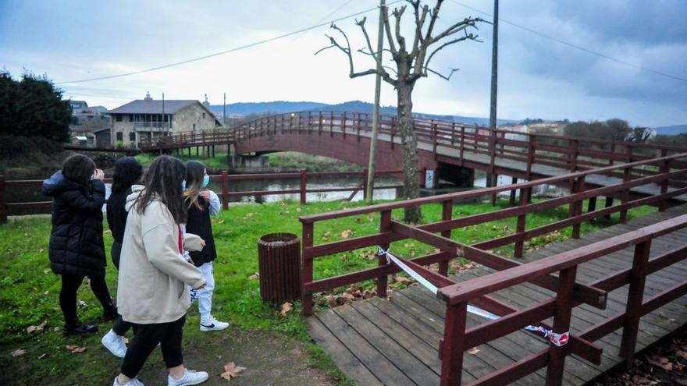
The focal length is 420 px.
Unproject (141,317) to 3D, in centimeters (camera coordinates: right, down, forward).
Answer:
(-141, 87, 296)

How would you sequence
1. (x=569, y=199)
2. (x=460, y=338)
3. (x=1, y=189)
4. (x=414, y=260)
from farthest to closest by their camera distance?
1. (x=1, y=189)
2. (x=569, y=199)
3. (x=414, y=260)
4. (x=460, y=338)

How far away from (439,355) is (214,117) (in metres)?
67.0

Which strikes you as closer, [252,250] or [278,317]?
[278,317]

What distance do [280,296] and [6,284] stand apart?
3.79 meters

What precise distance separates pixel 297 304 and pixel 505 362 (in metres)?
2.16

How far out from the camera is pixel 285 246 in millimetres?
4520

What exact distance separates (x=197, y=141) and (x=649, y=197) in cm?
4230

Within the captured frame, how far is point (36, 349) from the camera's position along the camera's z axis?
4.01 metres

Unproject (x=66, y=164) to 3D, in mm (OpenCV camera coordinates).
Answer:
(-2548, -259, 3910)

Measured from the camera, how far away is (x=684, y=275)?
17.6ft

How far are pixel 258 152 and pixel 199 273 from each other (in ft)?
115

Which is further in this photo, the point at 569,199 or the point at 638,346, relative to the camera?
the point at 569,199

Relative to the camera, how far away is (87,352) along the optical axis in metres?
3.92

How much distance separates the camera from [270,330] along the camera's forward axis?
13.9ft

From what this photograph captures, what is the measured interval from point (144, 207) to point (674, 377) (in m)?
4.40

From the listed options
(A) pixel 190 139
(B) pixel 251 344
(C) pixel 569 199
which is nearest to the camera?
(B) pixel 251 344

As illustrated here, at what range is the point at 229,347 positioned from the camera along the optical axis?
3.95 meters

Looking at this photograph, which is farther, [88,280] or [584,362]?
[88,280]

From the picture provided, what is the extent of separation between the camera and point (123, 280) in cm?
298

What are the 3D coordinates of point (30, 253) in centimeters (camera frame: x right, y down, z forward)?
(-498, 97, 675)

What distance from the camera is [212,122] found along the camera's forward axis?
214 feet

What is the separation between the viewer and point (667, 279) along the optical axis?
207 inches
